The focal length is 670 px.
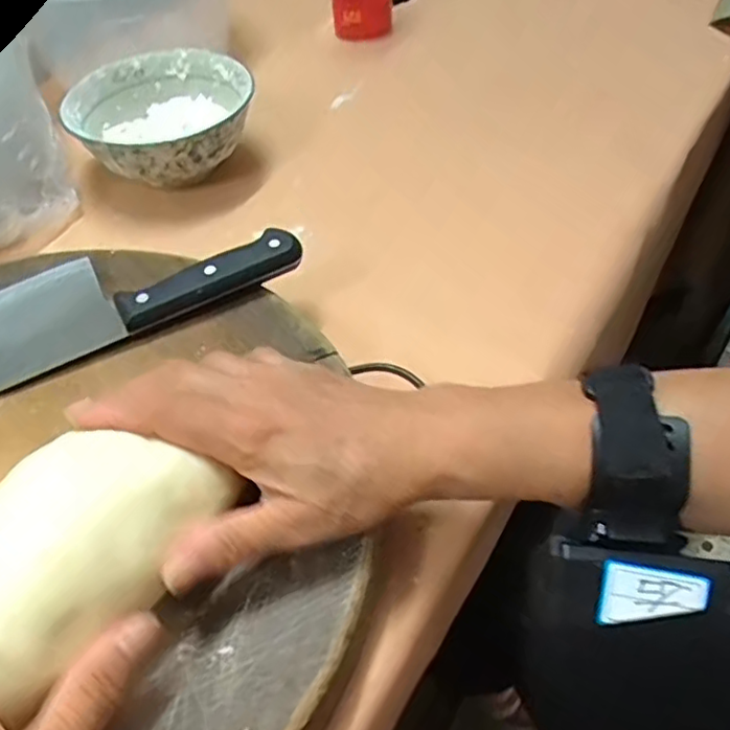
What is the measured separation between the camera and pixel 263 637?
0.889ft

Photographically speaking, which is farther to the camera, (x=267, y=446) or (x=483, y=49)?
(x=483, y=49)

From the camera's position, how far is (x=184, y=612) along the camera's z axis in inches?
10.89

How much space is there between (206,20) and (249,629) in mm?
650

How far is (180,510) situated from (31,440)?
126 mm

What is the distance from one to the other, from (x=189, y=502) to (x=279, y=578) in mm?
55

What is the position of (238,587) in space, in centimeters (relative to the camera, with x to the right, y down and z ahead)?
(-5.3, 9.4, 28.6)

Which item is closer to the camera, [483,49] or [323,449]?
[323,449]

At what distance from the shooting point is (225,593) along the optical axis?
284mm

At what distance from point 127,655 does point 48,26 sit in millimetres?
637

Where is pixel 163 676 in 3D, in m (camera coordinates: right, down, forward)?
(-0.078, 0.121, 0.262)

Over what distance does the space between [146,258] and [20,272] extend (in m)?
0.079

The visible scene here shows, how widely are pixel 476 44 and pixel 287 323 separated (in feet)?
1.840

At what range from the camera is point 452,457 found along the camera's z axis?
0.272 metres

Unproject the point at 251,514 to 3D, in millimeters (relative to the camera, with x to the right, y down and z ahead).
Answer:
(-44, 58, 264)

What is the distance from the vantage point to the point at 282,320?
1.270ft

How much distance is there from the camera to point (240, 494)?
0.910ft

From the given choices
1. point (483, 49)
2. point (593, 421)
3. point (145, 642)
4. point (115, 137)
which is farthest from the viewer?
point (483, 49)

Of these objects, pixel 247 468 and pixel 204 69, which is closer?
pixel 247 468

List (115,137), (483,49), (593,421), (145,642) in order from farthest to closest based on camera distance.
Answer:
(483,49), (115,137), (593,421), (145,642)

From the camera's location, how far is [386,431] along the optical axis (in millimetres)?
278

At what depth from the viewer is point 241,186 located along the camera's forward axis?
54.4 centimetres

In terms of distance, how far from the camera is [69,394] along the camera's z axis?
356mm
